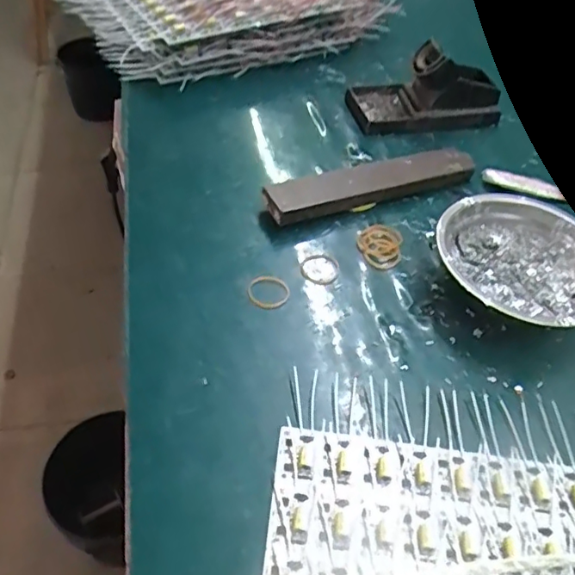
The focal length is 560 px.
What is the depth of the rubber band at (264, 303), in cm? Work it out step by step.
Endpoints: (247, 292), (290, 292)
Physical size: about 3.1 cm
Size in pixels = 290 - 247 = 43 px
Depth = focal length * physical size / size in pixels = 560 * 3.1 / 43 = 40.4 cm
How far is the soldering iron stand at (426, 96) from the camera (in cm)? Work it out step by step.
Endpoints: (344, 101), (499, 90)
Physical size: about 15.3 cm
Size in pixels = sqrt((499 - 344)^2 + (101 - 90)^2) = 155 px
Depth = focal length * physical size / size in pixels = 560 * 15.3 / 155 = 55.3 cm
